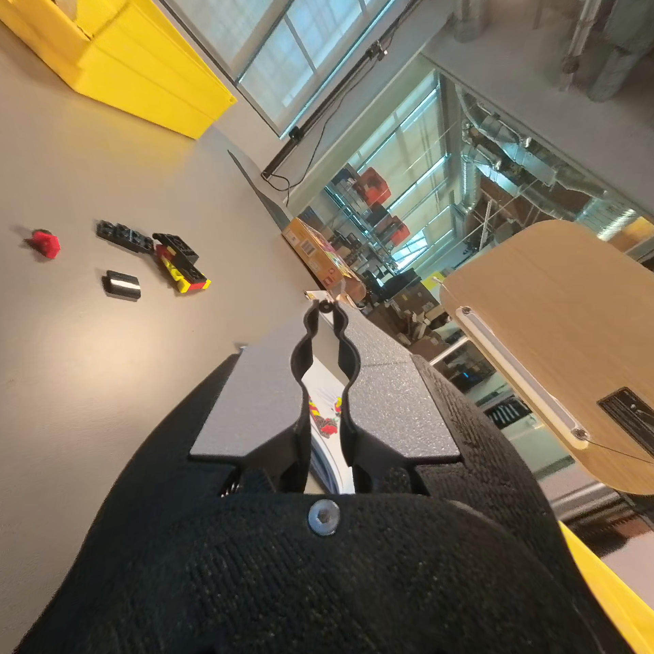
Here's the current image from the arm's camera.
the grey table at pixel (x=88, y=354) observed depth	5.1 in
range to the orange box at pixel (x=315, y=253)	21.0 in
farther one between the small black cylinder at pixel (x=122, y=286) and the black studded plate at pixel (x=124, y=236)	the black studded plate
